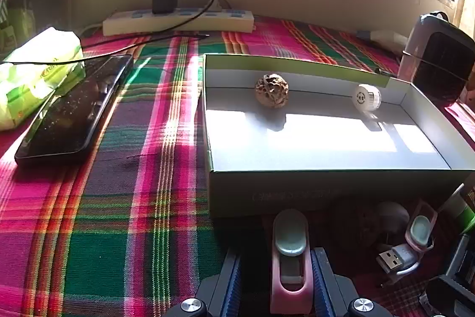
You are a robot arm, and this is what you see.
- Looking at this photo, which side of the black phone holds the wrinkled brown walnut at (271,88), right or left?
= right
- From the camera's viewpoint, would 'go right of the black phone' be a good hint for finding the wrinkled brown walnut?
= yes
